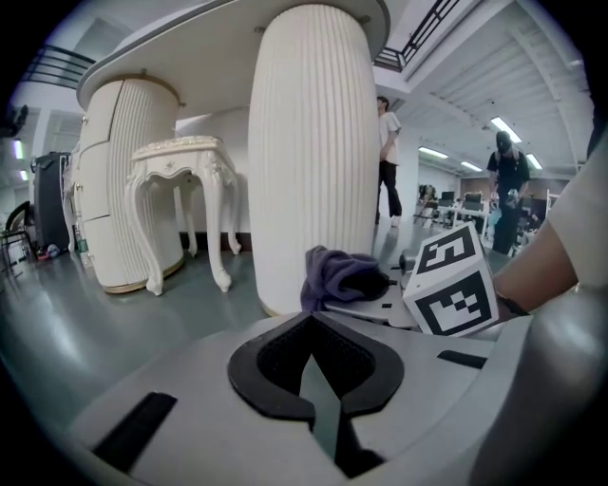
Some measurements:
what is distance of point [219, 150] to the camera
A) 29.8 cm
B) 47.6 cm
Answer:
A
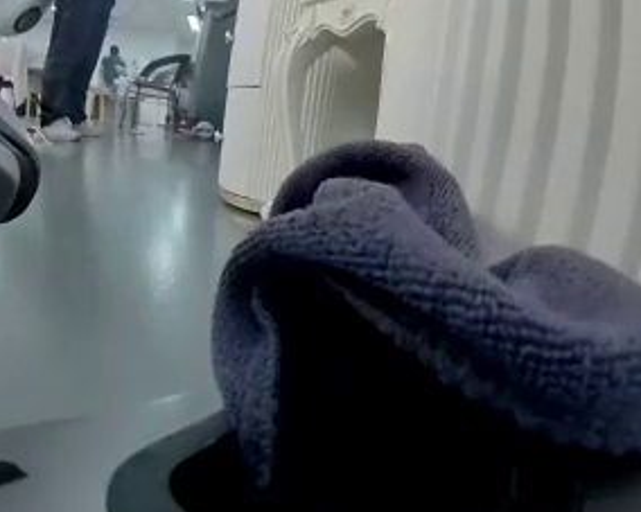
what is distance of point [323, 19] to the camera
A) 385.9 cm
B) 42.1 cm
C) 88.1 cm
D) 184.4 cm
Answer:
B
